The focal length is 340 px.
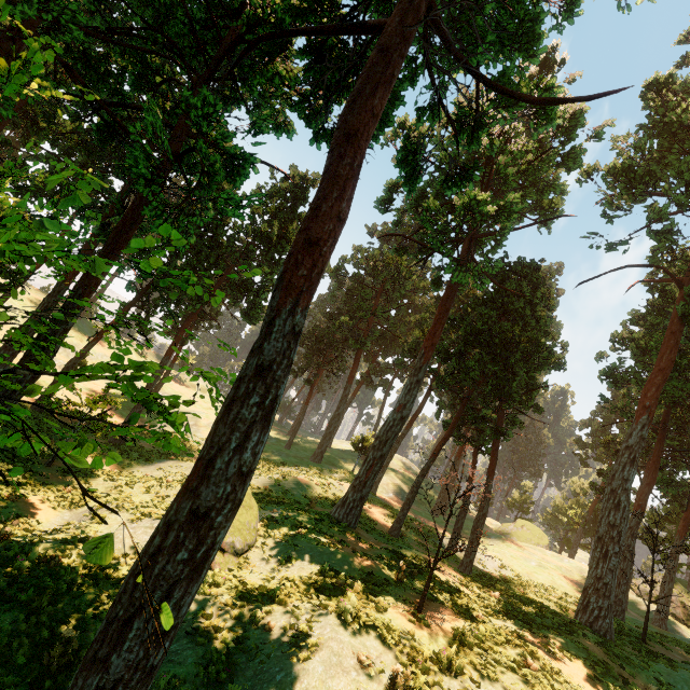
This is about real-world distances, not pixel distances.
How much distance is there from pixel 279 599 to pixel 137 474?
1692 cm

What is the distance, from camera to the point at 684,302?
65.6ft

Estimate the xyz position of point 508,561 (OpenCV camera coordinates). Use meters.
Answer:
(15.61, 20.66, 32.97)

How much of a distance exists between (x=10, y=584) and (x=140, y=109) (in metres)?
17.5

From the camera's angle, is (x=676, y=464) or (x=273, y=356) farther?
(x=676, y=464)

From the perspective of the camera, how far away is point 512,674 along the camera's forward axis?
973 centimetres

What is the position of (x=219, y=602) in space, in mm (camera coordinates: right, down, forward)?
(-3717, 7610, 10211)

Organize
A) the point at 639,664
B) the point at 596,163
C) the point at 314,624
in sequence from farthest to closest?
the point at 596,163 > the point at 639,664 > the point at 314,624

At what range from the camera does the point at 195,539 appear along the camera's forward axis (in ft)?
14.9

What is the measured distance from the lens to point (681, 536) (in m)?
29.5

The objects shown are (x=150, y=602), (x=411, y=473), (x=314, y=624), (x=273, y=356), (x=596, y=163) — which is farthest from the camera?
(x=411, y=473)

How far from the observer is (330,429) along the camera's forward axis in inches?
1690

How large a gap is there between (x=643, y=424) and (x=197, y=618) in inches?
880

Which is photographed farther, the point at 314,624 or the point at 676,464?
the point at 676,464

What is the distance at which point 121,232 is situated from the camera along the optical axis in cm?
1408

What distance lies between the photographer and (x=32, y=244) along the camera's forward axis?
24.4ft

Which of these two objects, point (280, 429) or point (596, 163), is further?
point (280, 429)

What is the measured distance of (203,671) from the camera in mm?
7957

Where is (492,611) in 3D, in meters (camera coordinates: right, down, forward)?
(5.91, 10.71, 13.85)

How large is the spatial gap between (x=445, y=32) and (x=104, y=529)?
1998 cm

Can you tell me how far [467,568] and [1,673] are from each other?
21.4 meters

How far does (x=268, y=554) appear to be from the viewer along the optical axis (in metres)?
13.6

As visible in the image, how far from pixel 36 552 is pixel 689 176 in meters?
32.6
